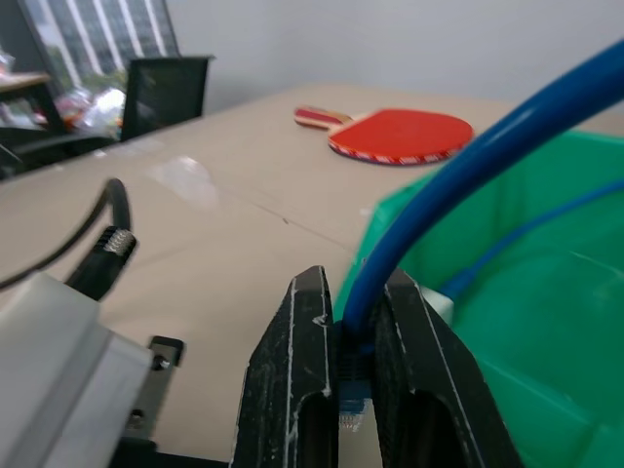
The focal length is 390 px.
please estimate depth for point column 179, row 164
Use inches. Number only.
19.1
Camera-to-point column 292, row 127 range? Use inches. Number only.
22.4
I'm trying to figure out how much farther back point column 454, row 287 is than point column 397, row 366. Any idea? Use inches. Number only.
5.7
